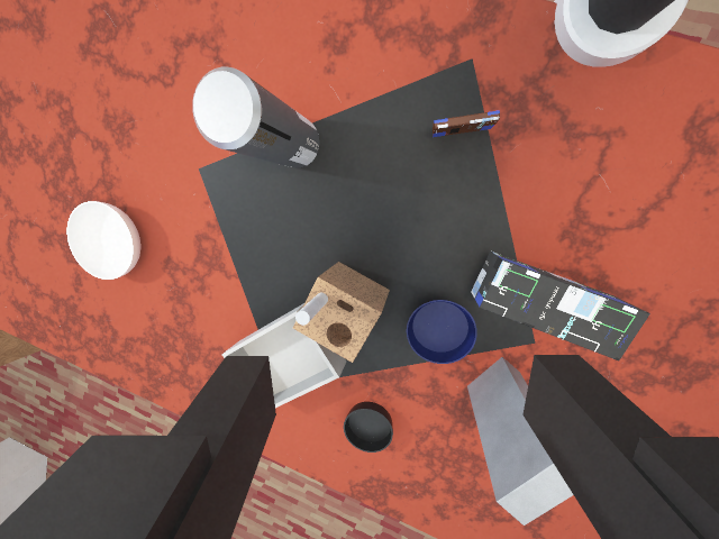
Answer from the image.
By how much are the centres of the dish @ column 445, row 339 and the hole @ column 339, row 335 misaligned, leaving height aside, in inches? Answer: 4
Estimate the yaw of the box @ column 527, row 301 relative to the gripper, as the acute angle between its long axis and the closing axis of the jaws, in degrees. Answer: 20
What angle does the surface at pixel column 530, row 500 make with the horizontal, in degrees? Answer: 0
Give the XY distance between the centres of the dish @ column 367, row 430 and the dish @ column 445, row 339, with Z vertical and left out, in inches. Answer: 6
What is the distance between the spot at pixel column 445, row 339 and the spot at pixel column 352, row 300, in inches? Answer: 5
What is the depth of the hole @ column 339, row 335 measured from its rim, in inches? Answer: 1
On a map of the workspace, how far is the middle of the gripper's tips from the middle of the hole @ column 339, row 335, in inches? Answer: 4
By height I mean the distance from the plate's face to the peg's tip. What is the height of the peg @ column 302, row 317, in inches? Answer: 2
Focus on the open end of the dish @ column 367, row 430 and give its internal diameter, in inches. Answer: 2
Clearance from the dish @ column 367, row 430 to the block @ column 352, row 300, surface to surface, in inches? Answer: 4
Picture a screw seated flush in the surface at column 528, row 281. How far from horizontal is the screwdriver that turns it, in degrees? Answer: 90
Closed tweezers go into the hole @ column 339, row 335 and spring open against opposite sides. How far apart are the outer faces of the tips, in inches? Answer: 1
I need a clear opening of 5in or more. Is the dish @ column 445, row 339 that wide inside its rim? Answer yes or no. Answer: No
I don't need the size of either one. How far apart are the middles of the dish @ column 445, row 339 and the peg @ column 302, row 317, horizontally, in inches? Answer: 5
